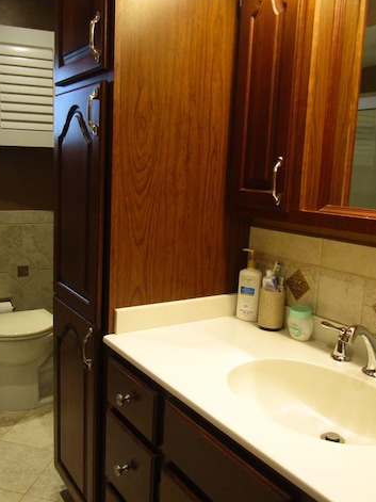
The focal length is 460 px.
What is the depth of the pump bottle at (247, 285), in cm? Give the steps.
Edges: (253, 249), (244, 321)
True size ≈ 23.6 cm
Size in pixels = sqrt((253 - 244)^2 + (321 - 249)^2) = 73 px
Depth = focal length * true size / size in pixels = 460 * 23.6 / 73 = 148.7 cm
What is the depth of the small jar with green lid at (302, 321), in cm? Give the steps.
Edges: (300, 304), (300, 341)
True size ≈ 10.8 cm
Size in pixels = 341 - 304 = 37 px
Depth = focal length * true size / size in pixels = 460 * 10.8 / 37 = 134.3 cm
